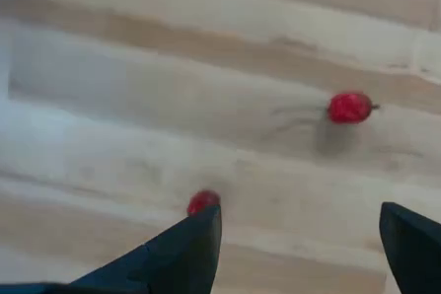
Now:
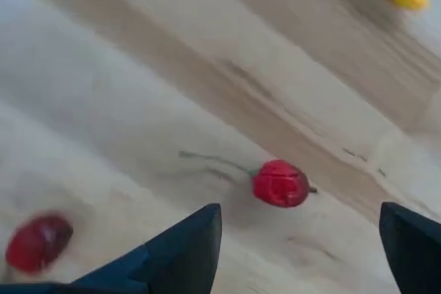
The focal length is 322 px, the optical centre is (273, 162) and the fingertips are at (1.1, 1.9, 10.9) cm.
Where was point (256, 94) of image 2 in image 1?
[306, 52]
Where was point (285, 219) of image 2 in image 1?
[365, 136]
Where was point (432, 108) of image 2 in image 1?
out of view
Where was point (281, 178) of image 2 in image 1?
[348, 106]
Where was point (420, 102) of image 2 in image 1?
[431, 2]
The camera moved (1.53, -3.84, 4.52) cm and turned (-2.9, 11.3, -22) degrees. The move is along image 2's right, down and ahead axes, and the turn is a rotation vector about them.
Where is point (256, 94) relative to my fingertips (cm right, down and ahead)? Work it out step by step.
Same point in image 1: (306, 52)
Lens distortion: small
With the camera's turn undone = (306, 52) rotated by (2.9, -11.3, 22) degrees = (286, 44)
Shift in y = 44 − 94 = -50 px
Pixels from centre = 44 − 162 = -118 px
Depth = (focal length × move down − pixels from centre × move ahead) ÷ shift = (322 × (-3.84) − (-118) × 4.52) ÷ (-50) = (-1236.48 − (-533.36)) ÷ (-50) = -703.12 ÷ (-50) = 14.1 cm
Right of the camera = (x − centre x) × depth ÷ focal length = (256 − 273) × 14.1 ÷ 322 = -0.7 cm
Down from the camera = (y − centre y) × depth ÷ focal length = (94 − 162) × 14.1 ÷ 322 = -3.0 cm
From the fingertips = (right, down, depth) − fingertips = (-0.7, -3.0, 14.1) − (1.1, 1.9, 10.9) = (-1.8, -4.9, 3.2) cm
Between the fingers? no
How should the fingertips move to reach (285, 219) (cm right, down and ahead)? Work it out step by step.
Same point in image 1: (365, 136)
Lens distortion: small
With the camera's turn undone = (365, 136) rotated by (2.9, -11.3, 22) degrees = (307, 145)
Shift in y = 145 − 219 = -74 px
Pixels from centre = 145 − 162 = -17 px
Depth = (focal length × move down − pixels from centre × move ahead) ÷ shift = (322 × (-3.84) − (-17) × 4.52) ÷ (-74) = (-1236.48 − (-76.84)) ÷ (-74) = -1159.64 ÷ (-74) = 15.7 cm
Right of the camera = (x − centre x) × depth ÷ focal length = (285 − 273) × 15.7 ÷ 322 = 0.6 cm
Down from the camera = (y − centre y) × depth ÷ focal length = (219 − 162) × 15.7 ÷ 322 = 2.8 cm
From the fingertips = (right, down, depth) − fingertips = (0.6, 2.8, 15.7) − (1.1, 1.9, 10.9) = (-0.5, 0.9, 4.8) cm
Between the fingers? no
